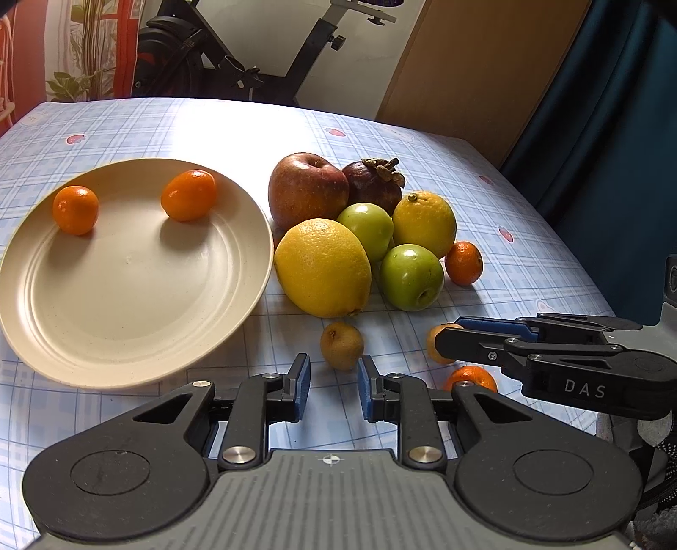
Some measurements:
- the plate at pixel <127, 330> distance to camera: 0.154 m
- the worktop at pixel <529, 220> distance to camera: 0.446 m
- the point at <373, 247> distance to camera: 0.223 m
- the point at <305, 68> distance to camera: 0.821 m
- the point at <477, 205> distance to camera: 0.402 m
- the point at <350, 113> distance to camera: 1.171 m
